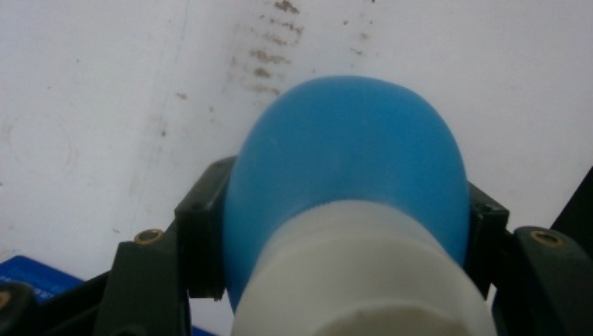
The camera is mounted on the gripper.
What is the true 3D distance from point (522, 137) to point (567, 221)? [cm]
Approximately 7.5 cm
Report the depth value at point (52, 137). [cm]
Approximately 23.2 cm
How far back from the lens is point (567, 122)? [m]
Approximately 0.205 m
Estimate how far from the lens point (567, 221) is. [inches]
Approximately 8.7 in
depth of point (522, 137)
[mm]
Approximately 209 mm
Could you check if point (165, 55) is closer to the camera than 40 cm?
Yes
